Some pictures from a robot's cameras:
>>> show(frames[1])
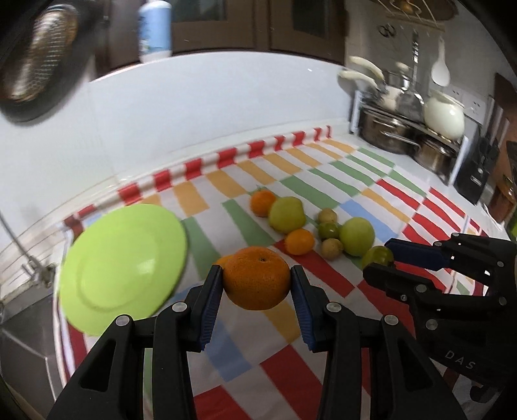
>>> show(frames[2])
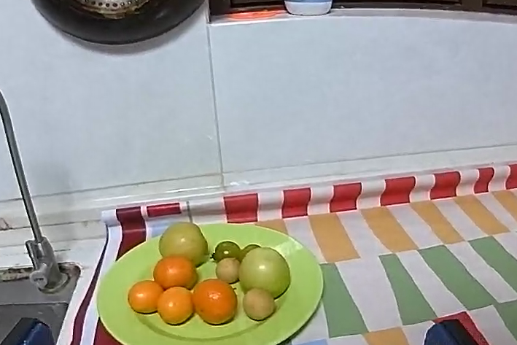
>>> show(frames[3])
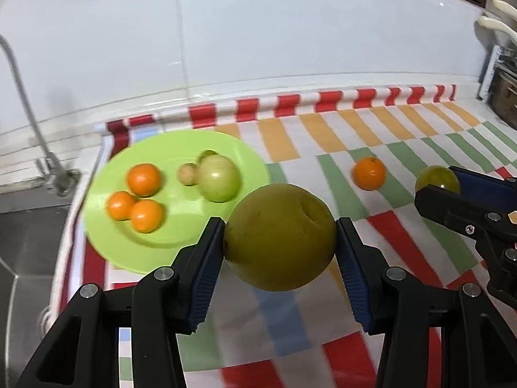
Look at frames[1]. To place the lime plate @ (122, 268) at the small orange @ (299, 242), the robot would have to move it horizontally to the right in the image.
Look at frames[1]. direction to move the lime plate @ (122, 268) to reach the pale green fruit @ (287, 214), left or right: right
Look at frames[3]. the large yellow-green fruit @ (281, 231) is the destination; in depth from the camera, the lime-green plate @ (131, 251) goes closer
